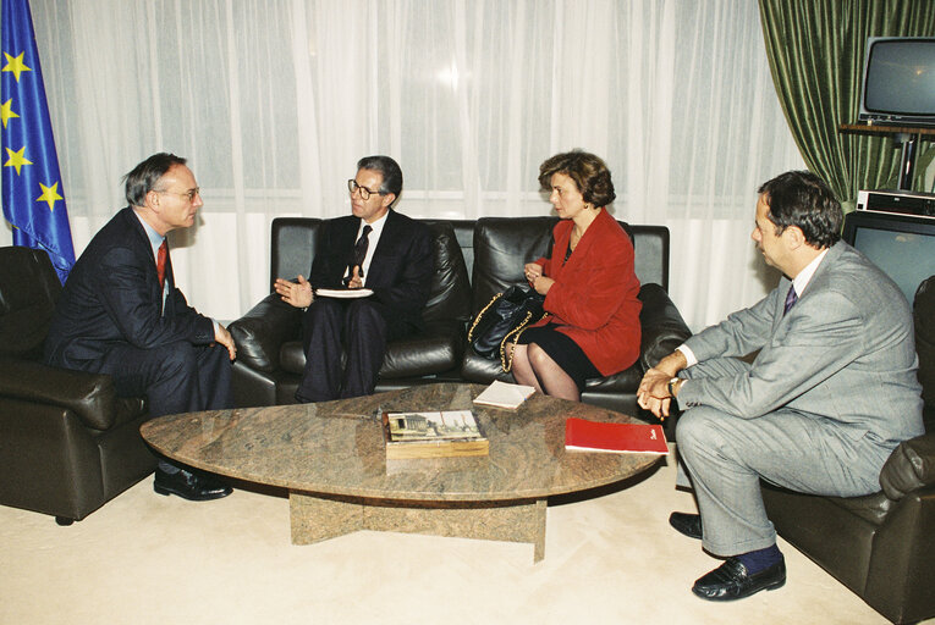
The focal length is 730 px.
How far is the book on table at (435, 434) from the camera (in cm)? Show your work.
Edge pixels: (384, 441), (487, 437)
Real span ~ 28.9 cm
Apparent span = sqrt((487 - 384)**2 + (441 - 437)**2) = 103 px
Depth = focal length * real span / apparent span = 730 * 28.9 / 103 = 204.8 cm
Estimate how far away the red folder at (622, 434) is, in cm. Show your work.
Edge pixels: (564, 434), (665, 439)
Real span ~ 29.9 cm
Apparent span = sqrt((665 - 564)**2 + (439 - 434)**2) = 101 px
Depth = focal length * real span / apparent span = 730 * 29.9 / 101 = 216.1 cm
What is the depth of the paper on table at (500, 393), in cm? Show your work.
Edge pixels: (473, 402), (535, 391)
Real span ~ 21.3 cm
Apparent span = sqrt((535 - 473)**2 + (402 - 391)**2) = 63 px
Depth = focal length * real span / apparent span = 730 * 21.3 / 63 = 246.8 cm
